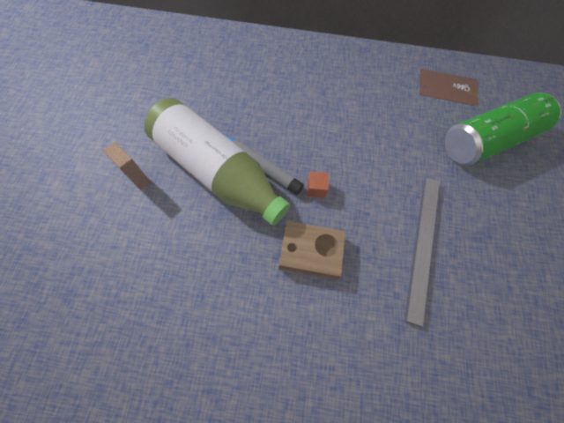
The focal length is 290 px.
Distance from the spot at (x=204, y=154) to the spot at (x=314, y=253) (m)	0.157 metres
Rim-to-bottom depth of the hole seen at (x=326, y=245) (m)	0.014 metres
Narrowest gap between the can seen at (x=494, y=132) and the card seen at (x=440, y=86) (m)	0.034 metres
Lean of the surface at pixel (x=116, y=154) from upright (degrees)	90°
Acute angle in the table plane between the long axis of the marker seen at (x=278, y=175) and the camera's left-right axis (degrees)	37°
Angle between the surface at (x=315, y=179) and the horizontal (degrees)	0°
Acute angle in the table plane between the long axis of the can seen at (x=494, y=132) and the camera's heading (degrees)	61°
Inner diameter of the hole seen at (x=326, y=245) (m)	0.025 metres
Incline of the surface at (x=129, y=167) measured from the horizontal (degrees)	89°
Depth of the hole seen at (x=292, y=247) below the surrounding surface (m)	0.007 metres
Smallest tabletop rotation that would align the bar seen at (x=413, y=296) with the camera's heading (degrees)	13°
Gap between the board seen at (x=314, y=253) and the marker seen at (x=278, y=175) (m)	0.039 metres
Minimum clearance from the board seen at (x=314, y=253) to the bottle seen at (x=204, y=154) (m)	0.007 metres
